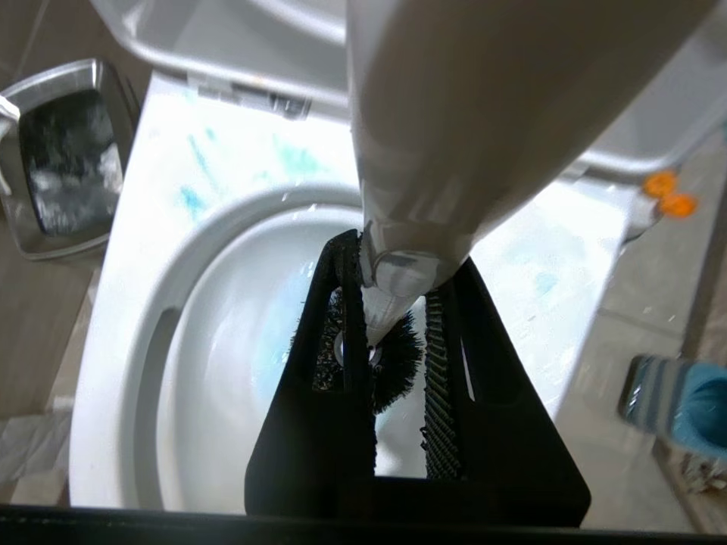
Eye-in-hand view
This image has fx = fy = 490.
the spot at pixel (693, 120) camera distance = 28.4 cm.
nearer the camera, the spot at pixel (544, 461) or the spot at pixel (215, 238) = The spot at pixel (544, 461).
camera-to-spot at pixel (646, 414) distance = 64.4 cm.
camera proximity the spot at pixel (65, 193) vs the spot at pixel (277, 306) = The spot at pixel (277, 306).
